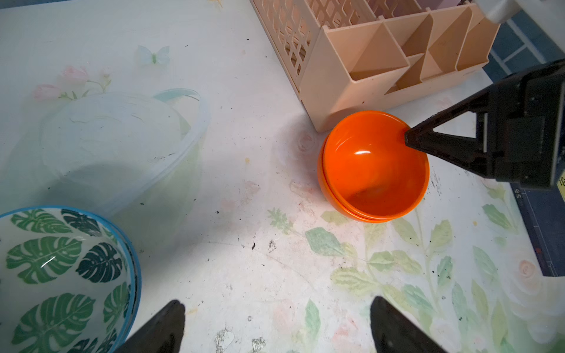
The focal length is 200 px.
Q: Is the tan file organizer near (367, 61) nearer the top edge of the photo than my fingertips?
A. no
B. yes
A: B
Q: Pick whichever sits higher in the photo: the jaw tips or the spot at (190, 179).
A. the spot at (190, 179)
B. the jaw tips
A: A
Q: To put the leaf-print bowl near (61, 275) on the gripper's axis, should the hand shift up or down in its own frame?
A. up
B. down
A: B
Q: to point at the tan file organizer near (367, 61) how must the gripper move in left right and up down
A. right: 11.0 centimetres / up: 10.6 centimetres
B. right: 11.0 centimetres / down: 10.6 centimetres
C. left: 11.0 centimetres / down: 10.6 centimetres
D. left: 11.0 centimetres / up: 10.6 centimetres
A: A
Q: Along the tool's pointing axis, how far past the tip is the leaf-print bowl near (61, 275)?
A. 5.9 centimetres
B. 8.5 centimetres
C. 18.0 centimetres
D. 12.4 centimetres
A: A
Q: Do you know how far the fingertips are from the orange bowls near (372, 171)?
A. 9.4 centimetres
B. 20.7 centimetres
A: B
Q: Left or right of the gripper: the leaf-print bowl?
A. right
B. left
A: B
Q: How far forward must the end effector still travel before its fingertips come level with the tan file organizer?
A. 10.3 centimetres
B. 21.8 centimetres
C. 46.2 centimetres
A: B
